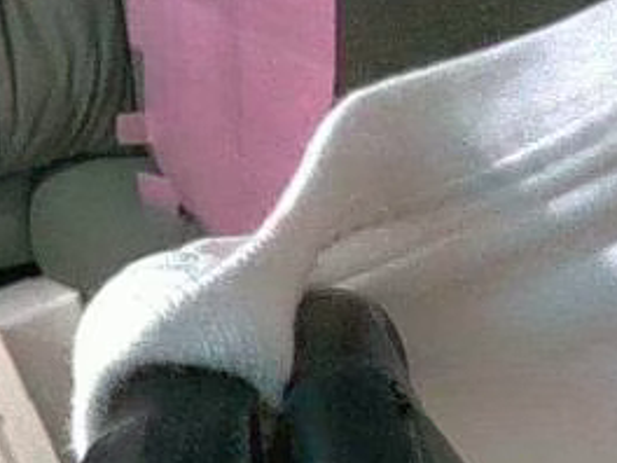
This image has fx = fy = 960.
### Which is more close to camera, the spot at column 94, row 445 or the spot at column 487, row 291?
spot at column 94, row 445

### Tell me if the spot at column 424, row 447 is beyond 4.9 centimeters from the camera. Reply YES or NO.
YES

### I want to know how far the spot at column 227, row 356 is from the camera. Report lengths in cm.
7.7

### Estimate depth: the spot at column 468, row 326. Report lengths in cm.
10.6

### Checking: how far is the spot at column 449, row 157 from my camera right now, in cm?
9.4

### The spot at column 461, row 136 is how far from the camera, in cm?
9.4

